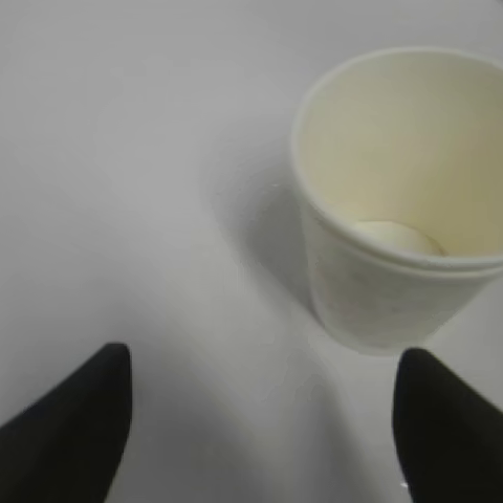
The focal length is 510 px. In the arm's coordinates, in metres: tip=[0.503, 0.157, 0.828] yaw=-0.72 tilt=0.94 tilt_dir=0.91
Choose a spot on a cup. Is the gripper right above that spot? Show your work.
Cup: at (398, 199)
Where the gripper would land: (281, 430)
Error right in the image: about 0.048 m
Error up in the image: about 0.080 m
Image right, in the arm's axes = (cos(yaw), sin(yaw)) = (cos(-0.72), sin(-0.72)) = (0.752, -0.659)
Image up, in the arm's axes = (-sin(yaw), cos(yaw)) = (0.659, 0.752)
Move = error right * image right + error up * image up = 0.048 * (0.752, -0.659) + 0.080 * (0.659, 0.752) = (0.089, 0.029) m
New position = tip + move = (0.503, 0.157) + (0.089, 0.029) = (0.592, 0.186) m
Length of the move = sqrt(0.089^2 + 0.029^2) = 0.094 m
Lined up (within 0.02 m)? 0.094 >= 0.02, so no
